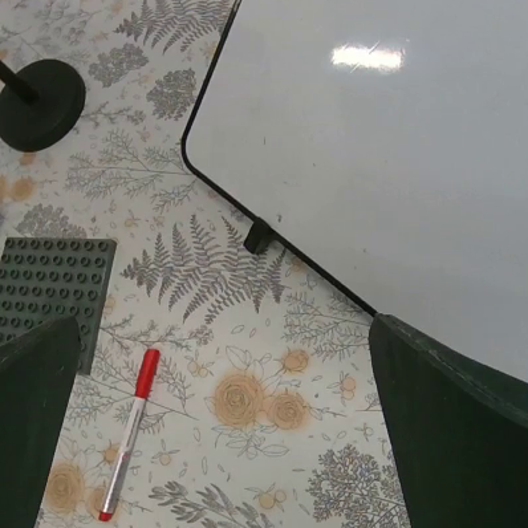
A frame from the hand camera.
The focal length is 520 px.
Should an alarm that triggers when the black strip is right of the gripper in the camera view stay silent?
no
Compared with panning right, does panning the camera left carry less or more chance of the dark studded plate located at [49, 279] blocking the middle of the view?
more
